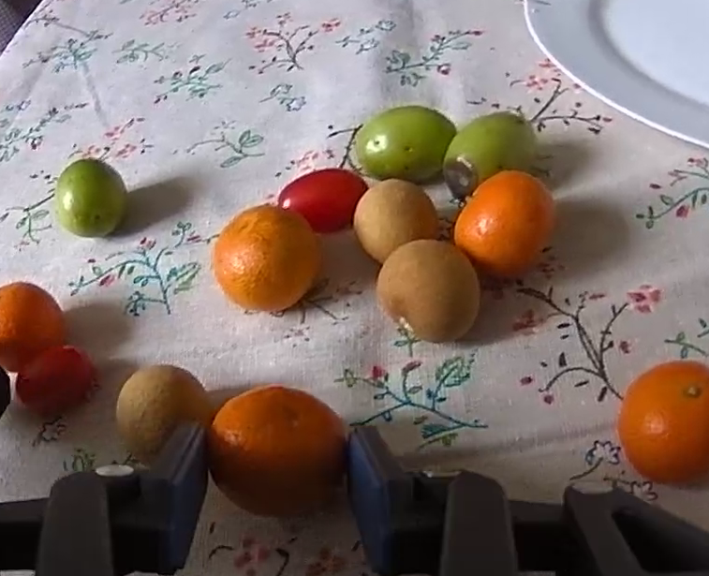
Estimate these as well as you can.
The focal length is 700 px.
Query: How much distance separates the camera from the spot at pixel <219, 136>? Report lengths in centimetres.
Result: 29.2 centimetres
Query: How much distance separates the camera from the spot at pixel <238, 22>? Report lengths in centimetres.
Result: 36.0 centimetres
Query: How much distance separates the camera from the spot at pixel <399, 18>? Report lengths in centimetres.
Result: 32.2 centimetres
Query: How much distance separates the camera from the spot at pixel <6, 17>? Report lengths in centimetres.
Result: 52.8 centimetres
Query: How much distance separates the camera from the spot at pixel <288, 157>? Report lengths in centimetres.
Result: 27.2 centimetres
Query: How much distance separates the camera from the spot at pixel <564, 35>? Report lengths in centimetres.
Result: 27.3 centimetres
